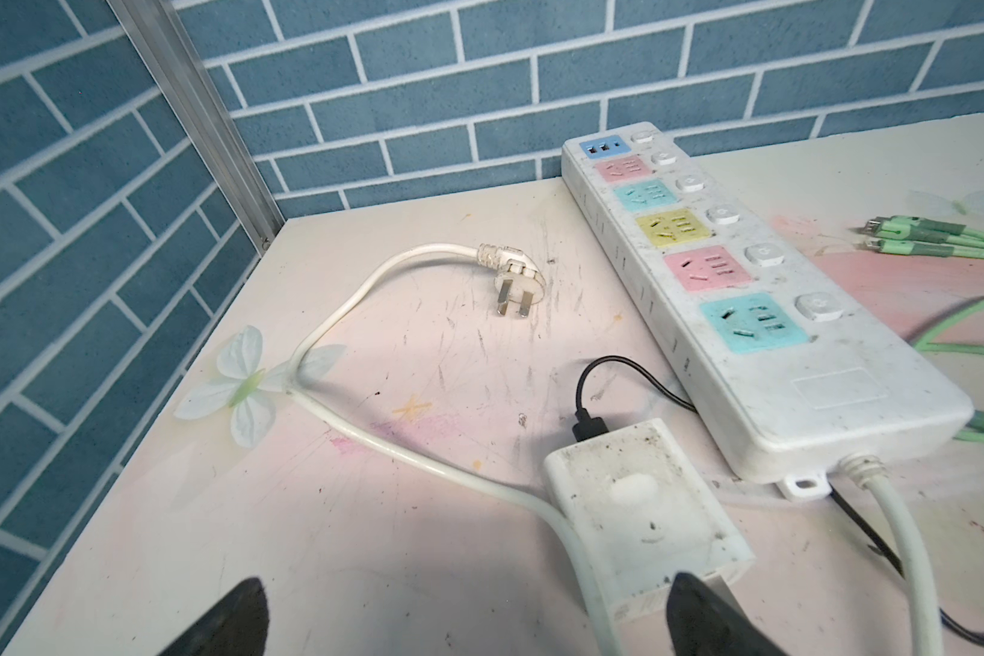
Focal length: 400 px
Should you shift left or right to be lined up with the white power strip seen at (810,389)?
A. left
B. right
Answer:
B
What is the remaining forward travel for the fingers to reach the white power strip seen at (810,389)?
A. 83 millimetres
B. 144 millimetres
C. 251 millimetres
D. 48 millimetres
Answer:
A
